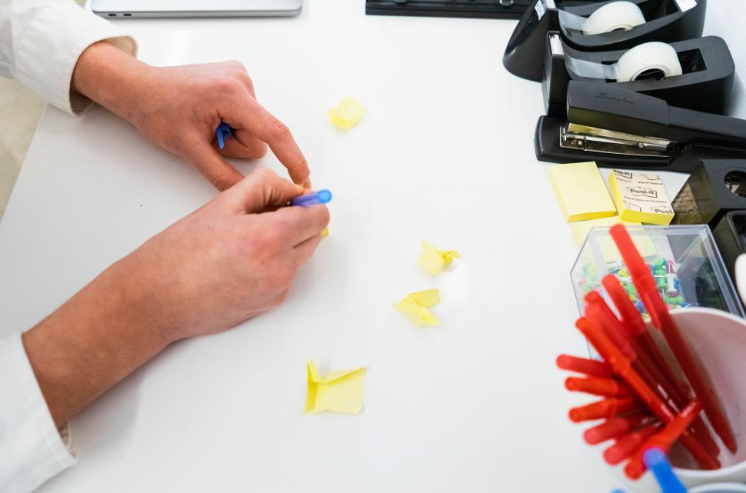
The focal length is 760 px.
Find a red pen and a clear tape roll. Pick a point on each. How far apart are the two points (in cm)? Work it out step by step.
Red pen: pixel (671, 334), depth ≈ 38.7 cm
Clear tape roll: pixel (631, 63), depth ≈ 57.2 cm
Difference in the image plane ≈ 18.7 cm
Depth difference = 57.2 - 38.7 = 18.5 cm
Straight-line distance = √(difference in the image plane² + depth difference²) = √(18.7² + 18.5²) = 26.3 cm
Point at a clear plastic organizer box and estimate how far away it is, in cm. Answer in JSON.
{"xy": [667, 265], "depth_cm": 50.8}
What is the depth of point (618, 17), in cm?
60.8
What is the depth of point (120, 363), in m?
0.462
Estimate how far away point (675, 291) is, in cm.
49.8
